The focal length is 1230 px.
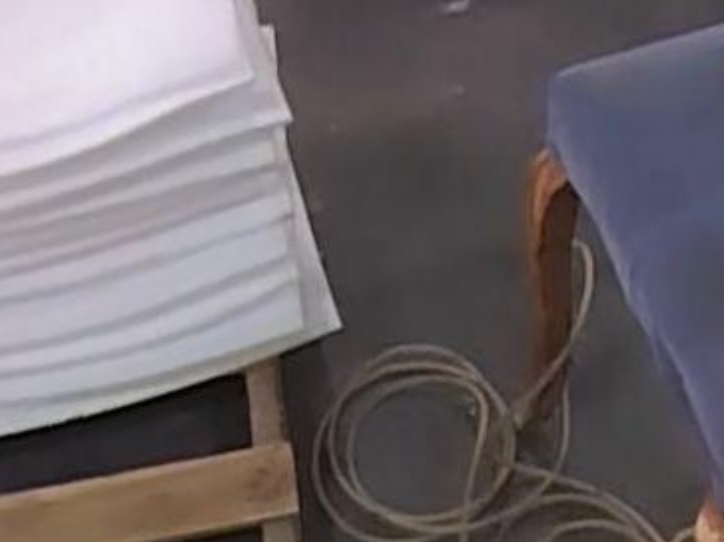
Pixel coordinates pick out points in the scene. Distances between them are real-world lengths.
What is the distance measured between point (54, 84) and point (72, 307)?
29.8 centimetres

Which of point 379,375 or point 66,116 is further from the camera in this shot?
point 379,375

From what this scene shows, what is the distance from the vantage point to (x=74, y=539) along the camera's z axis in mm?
1587

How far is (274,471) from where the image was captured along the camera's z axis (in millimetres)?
1591

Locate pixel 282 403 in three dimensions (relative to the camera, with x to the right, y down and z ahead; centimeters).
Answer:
(-10.6, 17.8, 168.0)

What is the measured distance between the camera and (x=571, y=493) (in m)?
1.636

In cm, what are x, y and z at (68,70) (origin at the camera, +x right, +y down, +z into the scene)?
(-33.8, -23.2, 144.7)

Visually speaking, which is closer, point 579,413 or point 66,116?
point 66,116

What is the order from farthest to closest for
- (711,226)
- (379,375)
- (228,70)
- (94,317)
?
(379,375)
(94,317)
(228,70)
(711,226)

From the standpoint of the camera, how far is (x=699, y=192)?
1.032 metres

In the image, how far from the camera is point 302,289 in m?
1.598

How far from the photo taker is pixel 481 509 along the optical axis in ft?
5.398

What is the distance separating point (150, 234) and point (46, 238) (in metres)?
0.122

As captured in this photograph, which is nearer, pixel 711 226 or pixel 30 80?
pixel 711 226

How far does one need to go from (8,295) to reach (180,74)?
1.262 feet

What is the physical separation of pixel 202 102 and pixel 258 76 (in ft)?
0.226

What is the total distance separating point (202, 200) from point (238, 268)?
0.108 meters

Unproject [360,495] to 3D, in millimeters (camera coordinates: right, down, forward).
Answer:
(-2, 307, 1710)

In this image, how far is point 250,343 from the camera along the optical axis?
5.359 ft

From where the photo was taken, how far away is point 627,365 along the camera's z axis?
1.819m

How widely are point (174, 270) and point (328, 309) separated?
211 millimetres

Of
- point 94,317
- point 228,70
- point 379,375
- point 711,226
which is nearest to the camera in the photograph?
point 711,226

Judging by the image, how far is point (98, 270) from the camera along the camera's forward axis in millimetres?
1561
